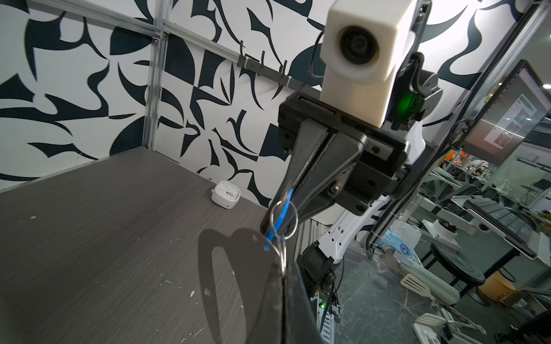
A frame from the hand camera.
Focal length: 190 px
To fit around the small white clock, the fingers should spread 9.5 cm.
